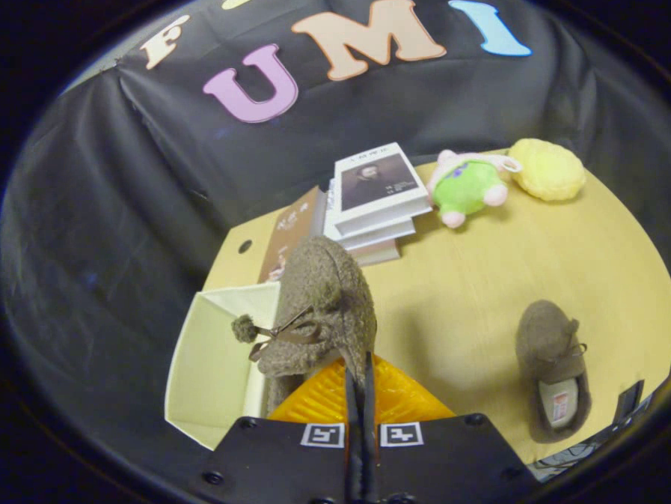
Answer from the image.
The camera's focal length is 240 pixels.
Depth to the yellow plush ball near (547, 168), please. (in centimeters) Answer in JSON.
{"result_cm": 30.9}
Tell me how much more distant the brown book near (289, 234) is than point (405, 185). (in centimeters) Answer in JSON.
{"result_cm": 13.3}
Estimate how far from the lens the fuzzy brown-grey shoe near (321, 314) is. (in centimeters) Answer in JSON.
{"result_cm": 13.9}
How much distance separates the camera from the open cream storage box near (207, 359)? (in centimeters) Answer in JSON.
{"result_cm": 34.2}
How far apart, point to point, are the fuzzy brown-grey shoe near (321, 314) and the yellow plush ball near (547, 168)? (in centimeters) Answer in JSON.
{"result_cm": 49.5}
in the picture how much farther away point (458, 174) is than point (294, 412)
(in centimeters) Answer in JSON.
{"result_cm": 29.2}
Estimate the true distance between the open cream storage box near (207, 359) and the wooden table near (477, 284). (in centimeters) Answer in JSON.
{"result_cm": 46.8}
